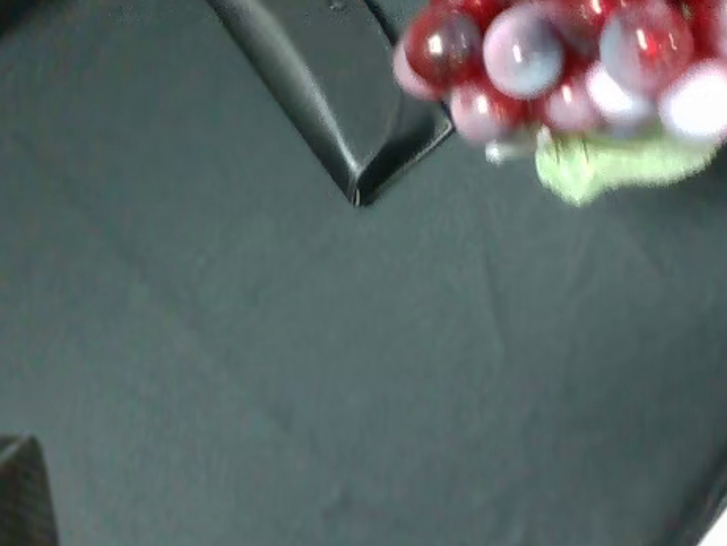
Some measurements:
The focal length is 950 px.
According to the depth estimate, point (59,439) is 0.461 meters from the camera.
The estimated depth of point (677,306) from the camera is 0.485 meters.
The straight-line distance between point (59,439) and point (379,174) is 0.200 meters.
